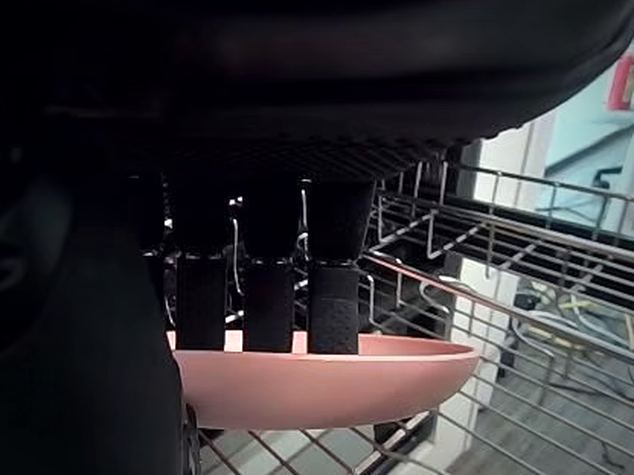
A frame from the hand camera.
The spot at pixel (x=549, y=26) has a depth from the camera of 7.1 centimeters.
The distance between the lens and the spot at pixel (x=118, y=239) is 7.3 centimeters.
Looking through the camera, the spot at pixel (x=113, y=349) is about 7.6 centimeters away.
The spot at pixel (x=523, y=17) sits 6.8 centimeters from the camera.
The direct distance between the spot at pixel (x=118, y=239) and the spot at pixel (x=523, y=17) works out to 6.8 centimeters.
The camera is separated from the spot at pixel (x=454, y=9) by 6.4 centimeters.
